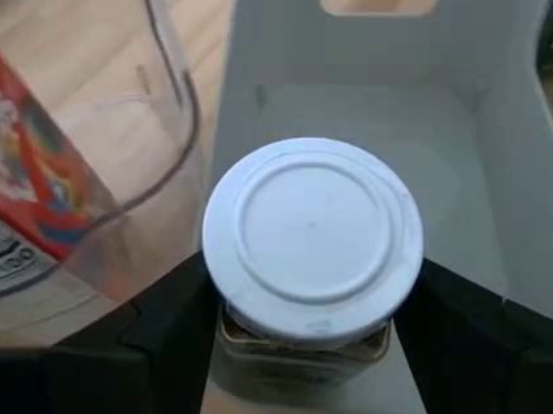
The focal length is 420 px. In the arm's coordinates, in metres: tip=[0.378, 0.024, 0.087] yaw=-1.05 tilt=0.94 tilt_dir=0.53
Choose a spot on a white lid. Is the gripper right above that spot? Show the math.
White lid: at (313, 223)
Going straight down, the gripper lands at: (305, 270)
Gap right in the image ≈ -0.001 m
Gap up in the image ≈ -0.003 m
Image right, in the arm's axes = (cos(yaw), sin(yaw)) = (cos(-1.05), sin(-1.05)) = (0.498, -0.867)
Image up, in the arm's axes = (-sin(yaw), cos(yaw)) = (0.867, 0.498)
Move = gap right * image right + gap up * image up = -0.001 * (0.498, -0.867) + (-0.003) * (0.867, 0.498) = (-0.003, -0.001) m
Target = tip + move = (0.378, 0.024) + (-0.003, -0.001) = (0.375, 0.023) m
Length of the move = sqrt((-0.003)^2 + (-0.001)^2) = 0.003 m
Lined up (within 0.02 m)? 0.003 < 0.02, so yes
